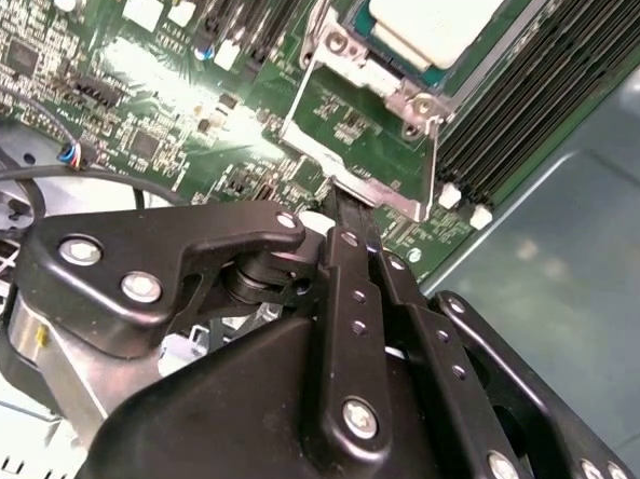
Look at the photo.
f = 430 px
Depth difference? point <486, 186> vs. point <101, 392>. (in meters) 0.147m
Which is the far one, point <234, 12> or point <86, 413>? point <234, 12>
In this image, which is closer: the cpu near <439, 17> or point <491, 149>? the cpu near <439, 17>
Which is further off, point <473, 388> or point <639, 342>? point <639, 342>
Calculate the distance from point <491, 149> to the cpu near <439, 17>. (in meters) 0.066m
